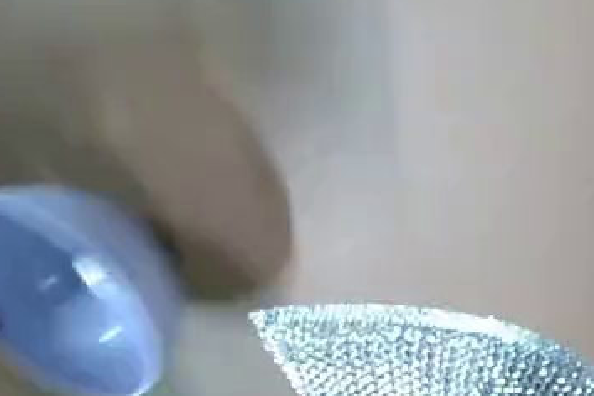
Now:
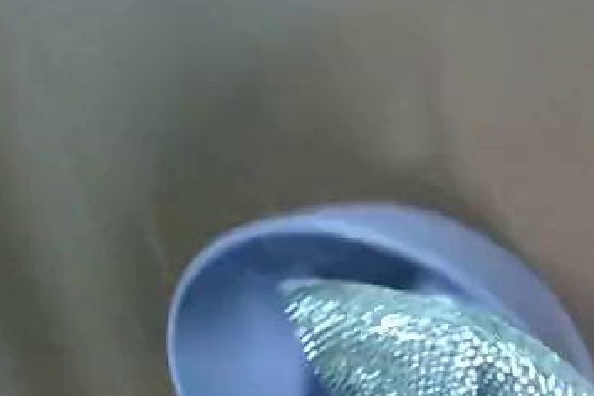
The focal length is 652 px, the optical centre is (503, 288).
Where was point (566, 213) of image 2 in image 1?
[187, 150]
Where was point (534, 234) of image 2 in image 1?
[175, 159]
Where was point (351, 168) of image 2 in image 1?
[79, 114]
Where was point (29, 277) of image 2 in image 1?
out of view
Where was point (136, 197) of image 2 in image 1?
out of view
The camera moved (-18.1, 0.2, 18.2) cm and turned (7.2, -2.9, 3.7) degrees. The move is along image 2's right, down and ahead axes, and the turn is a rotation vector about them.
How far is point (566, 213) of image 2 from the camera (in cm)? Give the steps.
Match in image 1: (187, 150)
Lens distortion: small
Corrected for the turn = (187, 150) rotated by (-7.2, 2.9, -3.7) degrees = (226, 255)
Parallax in x = 226 − 566 = -340 px
Pixels from centre = 226 − 503 = -277 px
Depth = (focal length × move right − pixels from centre × move ahead) / parallax = (652 × (-18.1) − (-277) × 18.2) / (-340) = (-11801.2 − (-5041.4)) / (-340) = -6759.8 / (-340) = 19.9 cm
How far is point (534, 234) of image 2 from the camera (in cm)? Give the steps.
Match in image 1: (175, 159)
Lens distortion: small
Corrected for the turn = (175, 159) rotated by (-7.2, 2.9, -3.7) degrees = (215, 264)
Parallax in x = 215 − 534 = -319 px
Pixels from centre = 215 − 503 = -288 px
Depth = (focal length × move right − pixels from centre × move ahead) / parallax = (652 × (-18.1) − (-288) × 18.2) / (-319) = (-11801.2 − (-5241.6)) / (-319) = -6559.6 / (-319) = 20.6 cm
